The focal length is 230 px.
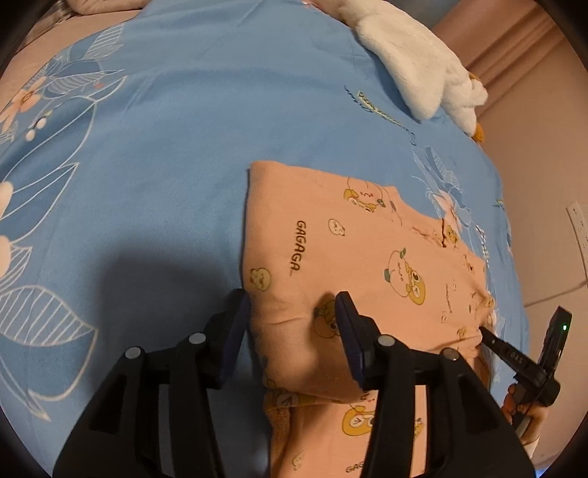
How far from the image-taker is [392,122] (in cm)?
31.6

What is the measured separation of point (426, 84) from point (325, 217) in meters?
0.437

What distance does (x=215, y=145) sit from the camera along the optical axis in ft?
0.446

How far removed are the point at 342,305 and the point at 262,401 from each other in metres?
0.064

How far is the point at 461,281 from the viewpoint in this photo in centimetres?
21.7

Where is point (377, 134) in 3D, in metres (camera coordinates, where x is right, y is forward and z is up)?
(0.111, 0.263, 0.141)

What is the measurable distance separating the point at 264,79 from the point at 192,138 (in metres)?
0.114

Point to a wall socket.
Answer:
(577, 228)

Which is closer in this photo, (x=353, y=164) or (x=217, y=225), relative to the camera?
(x=217, y=225)

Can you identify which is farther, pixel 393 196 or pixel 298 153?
pixel 393 196

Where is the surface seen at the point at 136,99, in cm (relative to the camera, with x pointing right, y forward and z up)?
(-11.7, 11.1, 10.4)

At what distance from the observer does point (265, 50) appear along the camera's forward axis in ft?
0.732

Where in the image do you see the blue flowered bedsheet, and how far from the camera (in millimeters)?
(147, 166), 109 millimeters

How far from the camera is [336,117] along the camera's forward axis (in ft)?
0.737

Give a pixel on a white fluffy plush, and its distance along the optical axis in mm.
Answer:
(412,63), 304 mm

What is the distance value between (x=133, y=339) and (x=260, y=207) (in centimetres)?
9.6

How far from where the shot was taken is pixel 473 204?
36.4 cm

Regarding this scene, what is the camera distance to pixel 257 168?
0.437 feet

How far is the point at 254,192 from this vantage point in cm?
12.8

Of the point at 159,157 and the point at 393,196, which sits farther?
the point at 393,196
